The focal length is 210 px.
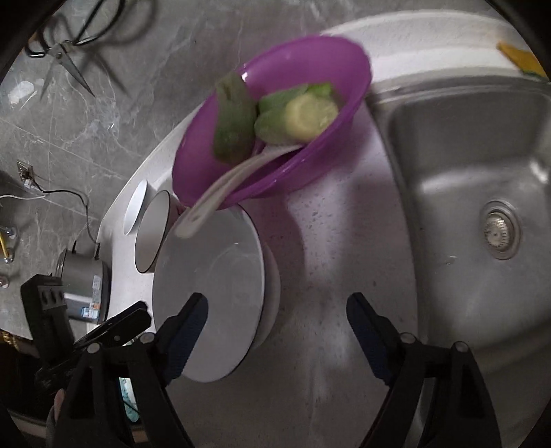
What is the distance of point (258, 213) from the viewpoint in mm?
216

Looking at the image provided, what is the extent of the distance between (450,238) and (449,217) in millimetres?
37

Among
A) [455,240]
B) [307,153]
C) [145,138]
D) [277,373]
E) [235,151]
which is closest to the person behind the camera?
[307,153]

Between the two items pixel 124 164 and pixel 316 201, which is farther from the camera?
pixel 124 164

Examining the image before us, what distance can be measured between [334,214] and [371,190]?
0.119 feet

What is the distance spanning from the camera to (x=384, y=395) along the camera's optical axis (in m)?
0.099

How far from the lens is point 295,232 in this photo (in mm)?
185

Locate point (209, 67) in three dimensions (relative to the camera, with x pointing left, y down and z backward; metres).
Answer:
(0.099, -0.252, -0.229)

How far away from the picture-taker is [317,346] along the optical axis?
0.141 m

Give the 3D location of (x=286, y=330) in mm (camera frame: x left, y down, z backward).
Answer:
(-8, 76, -161)

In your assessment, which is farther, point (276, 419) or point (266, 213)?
point (266, 213)

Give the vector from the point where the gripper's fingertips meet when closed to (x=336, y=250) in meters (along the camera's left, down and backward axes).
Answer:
(-0.045, -0.026, -0.029)

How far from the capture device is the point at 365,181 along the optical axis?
0.159m

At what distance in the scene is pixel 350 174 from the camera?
0.553 feet

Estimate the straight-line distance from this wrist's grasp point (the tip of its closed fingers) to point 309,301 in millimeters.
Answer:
41

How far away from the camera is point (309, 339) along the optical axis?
14.7 centimetres

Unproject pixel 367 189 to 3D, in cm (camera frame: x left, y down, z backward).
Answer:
(-7.2, -3.8, -15.6)

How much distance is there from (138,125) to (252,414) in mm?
484

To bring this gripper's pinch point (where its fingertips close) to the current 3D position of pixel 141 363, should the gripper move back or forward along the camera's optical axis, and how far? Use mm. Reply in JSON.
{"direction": "back", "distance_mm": 76}

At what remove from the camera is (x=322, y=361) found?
135mm

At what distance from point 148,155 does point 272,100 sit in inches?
13.60

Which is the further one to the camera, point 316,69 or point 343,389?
point 316,69

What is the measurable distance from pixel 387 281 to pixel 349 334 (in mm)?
45

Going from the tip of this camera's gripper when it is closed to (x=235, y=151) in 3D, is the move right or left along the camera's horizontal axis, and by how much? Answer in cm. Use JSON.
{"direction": "left", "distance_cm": 4.2}

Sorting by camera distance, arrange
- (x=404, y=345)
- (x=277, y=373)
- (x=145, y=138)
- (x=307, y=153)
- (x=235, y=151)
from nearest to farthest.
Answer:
(x=404, y=345) → (x=307, y=153) → (x=277, y=373) → (x=235, y=151) → (x=145, y=138)

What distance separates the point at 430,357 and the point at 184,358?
103 mm

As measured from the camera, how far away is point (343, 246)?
0.156 meters
